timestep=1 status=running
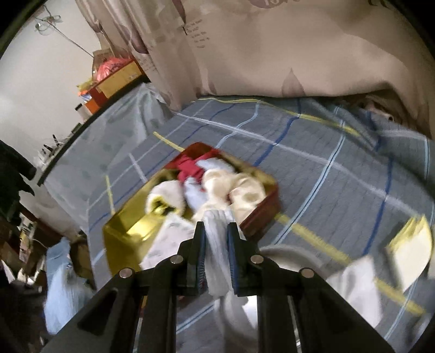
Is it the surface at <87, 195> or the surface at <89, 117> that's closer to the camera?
The surface at <89, 117>.

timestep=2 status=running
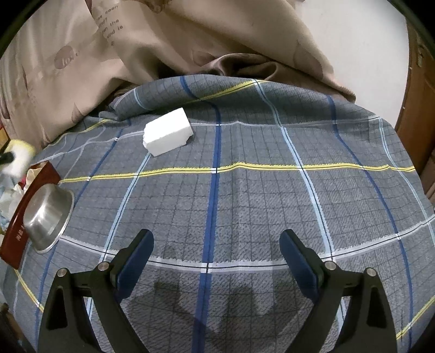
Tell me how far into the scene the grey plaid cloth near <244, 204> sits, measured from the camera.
157 mm.

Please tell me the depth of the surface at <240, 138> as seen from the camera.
236 mm.

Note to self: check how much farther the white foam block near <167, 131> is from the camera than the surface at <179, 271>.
97 mm.

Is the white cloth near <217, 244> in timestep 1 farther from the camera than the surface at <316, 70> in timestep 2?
No.

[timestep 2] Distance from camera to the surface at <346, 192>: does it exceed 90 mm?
Yes.

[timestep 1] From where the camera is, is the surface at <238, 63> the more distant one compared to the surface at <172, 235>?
Yes.

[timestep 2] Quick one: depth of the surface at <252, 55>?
248 mm.

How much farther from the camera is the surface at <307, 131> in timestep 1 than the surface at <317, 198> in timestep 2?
114 mm.

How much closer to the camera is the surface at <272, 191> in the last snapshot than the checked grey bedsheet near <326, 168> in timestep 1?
44 mm.

